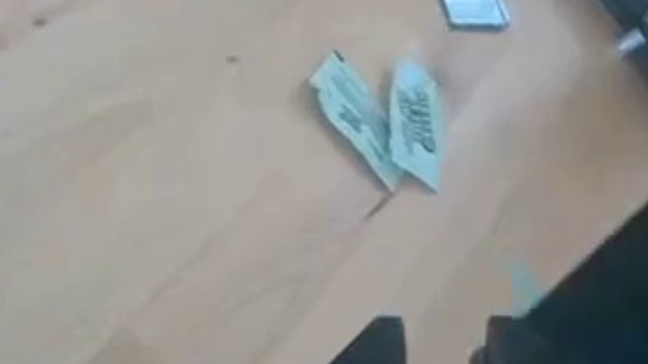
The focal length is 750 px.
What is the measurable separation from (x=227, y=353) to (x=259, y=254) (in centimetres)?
4.1

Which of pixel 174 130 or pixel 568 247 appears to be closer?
pixel 174 130

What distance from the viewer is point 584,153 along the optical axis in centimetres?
44.3

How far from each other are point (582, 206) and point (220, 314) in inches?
9.55

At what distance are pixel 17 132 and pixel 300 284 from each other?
0.114m

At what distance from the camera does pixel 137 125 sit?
0.911ft

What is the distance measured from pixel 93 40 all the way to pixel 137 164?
0.049 m

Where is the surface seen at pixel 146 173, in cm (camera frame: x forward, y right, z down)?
(27.3, -6.3, -0.2)

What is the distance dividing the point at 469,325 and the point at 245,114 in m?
0.137

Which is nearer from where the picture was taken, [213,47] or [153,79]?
[153,79]

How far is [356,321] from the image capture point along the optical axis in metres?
0.301

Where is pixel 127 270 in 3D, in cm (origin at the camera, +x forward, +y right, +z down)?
(25.5, -6.5, 3.0)

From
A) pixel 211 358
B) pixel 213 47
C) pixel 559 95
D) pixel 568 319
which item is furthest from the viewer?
pixel 559 95

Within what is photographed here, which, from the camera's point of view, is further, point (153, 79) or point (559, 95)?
point (559, 95)

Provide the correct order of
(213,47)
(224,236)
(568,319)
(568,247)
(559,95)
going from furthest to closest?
(559,95) > (568,247) > (213,47) > (224,236) > (568,319)

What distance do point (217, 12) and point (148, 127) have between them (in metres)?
0.067

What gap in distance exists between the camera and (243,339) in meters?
0.269

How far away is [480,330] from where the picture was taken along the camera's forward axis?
1.115 ft

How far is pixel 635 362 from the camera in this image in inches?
4.34

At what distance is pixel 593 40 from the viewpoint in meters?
0.497

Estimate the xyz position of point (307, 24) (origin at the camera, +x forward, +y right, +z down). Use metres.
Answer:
(0.348, -0.007, -0.071)

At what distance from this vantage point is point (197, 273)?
0.269 meters

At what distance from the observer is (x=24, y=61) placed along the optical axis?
0.860 feet
